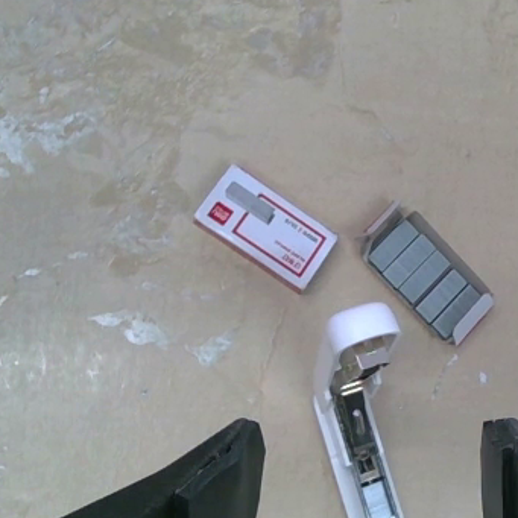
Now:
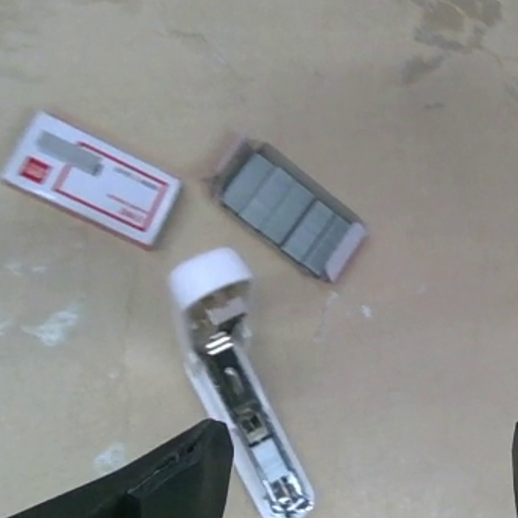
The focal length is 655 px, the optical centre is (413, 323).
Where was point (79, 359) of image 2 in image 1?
[226, 381]
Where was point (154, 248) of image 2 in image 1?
[304, 292]
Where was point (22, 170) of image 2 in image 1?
[210, 212]
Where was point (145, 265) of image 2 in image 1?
[294, 306]
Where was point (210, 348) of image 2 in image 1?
[343, 389]
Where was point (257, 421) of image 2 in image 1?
[371, 463]
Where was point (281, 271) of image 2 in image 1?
[412, 328]
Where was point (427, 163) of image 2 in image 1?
out of view
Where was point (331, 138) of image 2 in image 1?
[473, 214]
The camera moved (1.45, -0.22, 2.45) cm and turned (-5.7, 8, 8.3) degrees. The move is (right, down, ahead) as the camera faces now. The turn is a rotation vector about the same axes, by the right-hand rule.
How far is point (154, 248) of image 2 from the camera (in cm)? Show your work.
Same point in image 1: (304, 292)
Lens distortion: small
Without the rotation = (304, 292) rotated by (5.7, -8, -8.3) degrees = (198, 248)
Disparity in x = 198 - 154 = 44 px
Pixels from centre = 198 - 413 = -215 px
Depth = (focal length * move right - pixels from centre * move ahead) / disparity = (655 * 1.45 - (-215) * 2.45) / 44 = (949.75 - (-526.75)) / 44 = 1476.5 / 44 = 33.6 cm
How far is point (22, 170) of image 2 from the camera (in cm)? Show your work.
Same point in image 1: (210, 212)
Lens distortion: too large to triangulate
Depth: about 29.0 cm
